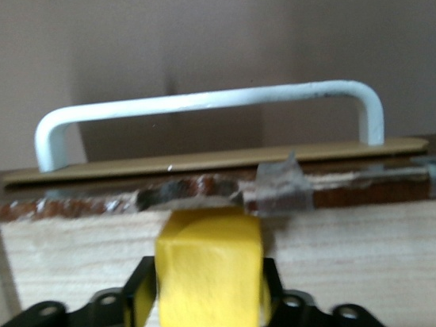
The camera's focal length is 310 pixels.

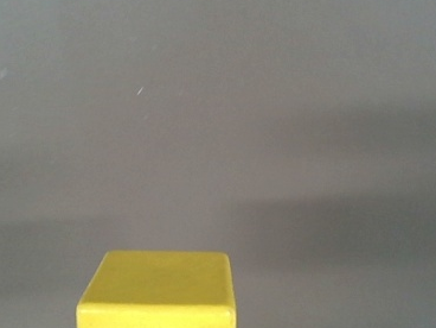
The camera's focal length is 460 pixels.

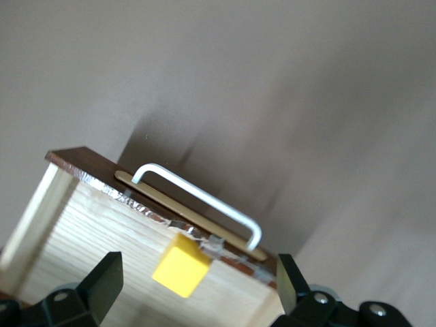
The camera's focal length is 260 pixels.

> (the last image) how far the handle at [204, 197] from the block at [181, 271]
About 9.0cm, straight-line.
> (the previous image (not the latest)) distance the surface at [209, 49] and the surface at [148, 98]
Straight line: 5.5cm.
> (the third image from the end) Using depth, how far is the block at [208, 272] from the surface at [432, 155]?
Around 10.8cm.
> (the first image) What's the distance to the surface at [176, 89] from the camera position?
28.5cm, roughly.
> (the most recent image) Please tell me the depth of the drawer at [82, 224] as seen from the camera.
The drawer at [82, 224] sits about 34.5cm away.
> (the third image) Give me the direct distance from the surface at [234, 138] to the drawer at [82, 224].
They're about 25.7cm apart.
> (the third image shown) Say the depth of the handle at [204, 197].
The camera is 30.8cm from the handle at [204, 197].
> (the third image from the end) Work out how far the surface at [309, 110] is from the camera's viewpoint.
Roughly 27.9cm from the viewpoint.
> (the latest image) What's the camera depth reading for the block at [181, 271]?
It's about 30.5cm away.
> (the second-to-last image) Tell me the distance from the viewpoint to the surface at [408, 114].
Around 33.7cm.
